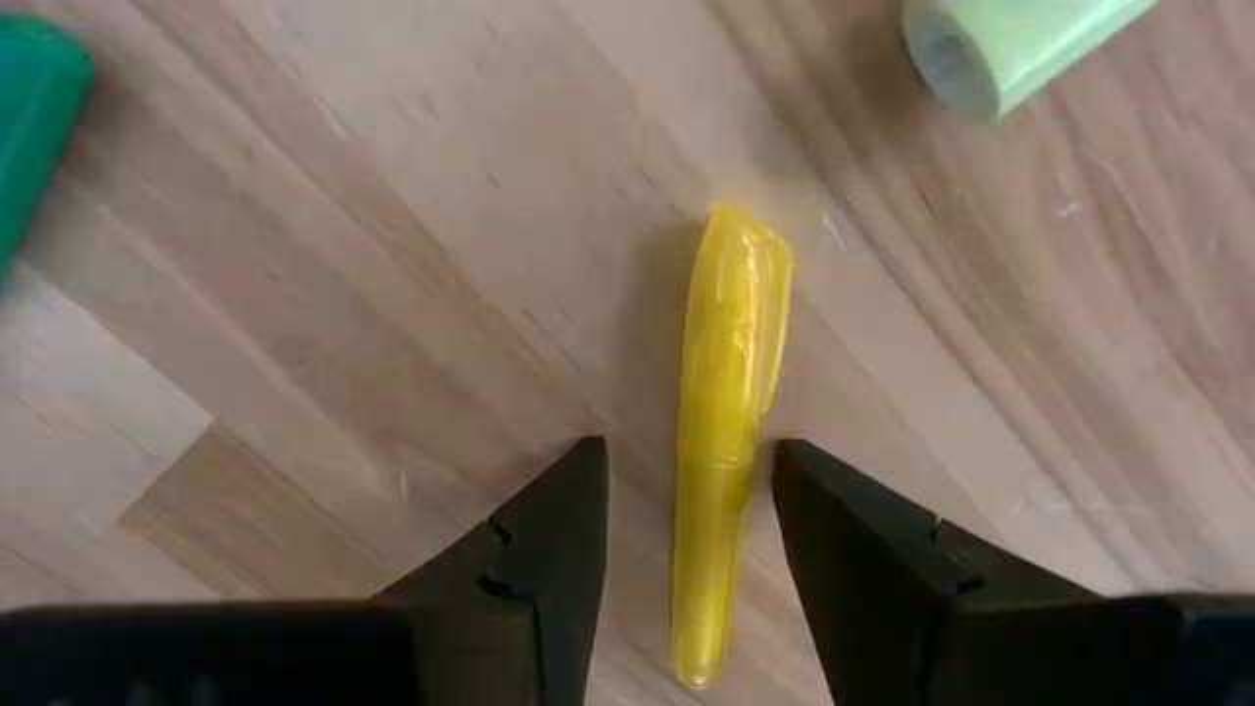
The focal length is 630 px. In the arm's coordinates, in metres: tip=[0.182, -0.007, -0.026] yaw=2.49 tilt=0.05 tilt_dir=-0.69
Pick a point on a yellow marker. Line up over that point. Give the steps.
Yellow marker: pixel (724, 424)
Spot straight below the gripper: (701, 458)
Error right in the picture ≈ 0.002 m
Error up in the picture ≈ 0.013 m
Picture right, in the arm's axes = (cos(yaw), sin(yaw)) = (cos(2.49), sin(2.49)) = (-0.795, 0.606)
Picture up, in the arm's axes = (-sin(yaw), cos(yaw)) = (-0.606, -0.795)
Move = error right * picture right + error up * picture up = 0.002 * (-0.795, 0.606) + 0.013 * (-0.606, -0.795) = (-0.009, -0.009) m
Goal = tip + move = (0.182, -0.007) + (-0.009, -0.009) = (0.173, -0.016) m
Length of the move = sqrt((-0.009)^2 + (-0.009)^2) = 0.013 m
Lined up before the move (within 0.02 m)? 0.013 < 0.02, so yes
